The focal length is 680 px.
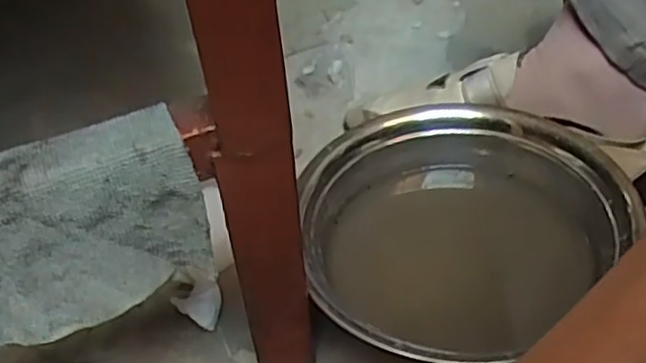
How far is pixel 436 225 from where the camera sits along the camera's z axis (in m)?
0.560

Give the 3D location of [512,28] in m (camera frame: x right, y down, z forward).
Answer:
(0.203, -0.160, 0.745)

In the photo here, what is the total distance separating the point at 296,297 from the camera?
0.406m

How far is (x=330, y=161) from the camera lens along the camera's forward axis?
0.509m

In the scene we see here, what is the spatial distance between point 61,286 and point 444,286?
13.45 inches

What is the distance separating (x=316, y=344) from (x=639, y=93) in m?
0.316

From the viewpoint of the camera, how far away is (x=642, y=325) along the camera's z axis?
0.237m

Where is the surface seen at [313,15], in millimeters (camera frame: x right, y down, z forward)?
(-9, -182, 793)

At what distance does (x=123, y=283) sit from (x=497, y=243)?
33.2 centimetres

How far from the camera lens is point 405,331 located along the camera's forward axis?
0.568 meters

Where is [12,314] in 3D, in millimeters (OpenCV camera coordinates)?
(-147, 64, 323)

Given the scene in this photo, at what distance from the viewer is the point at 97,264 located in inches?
12.74

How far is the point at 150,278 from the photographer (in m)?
0.343

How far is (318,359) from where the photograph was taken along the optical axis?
45.9cm

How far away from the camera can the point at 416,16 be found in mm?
776

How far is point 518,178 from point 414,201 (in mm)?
85
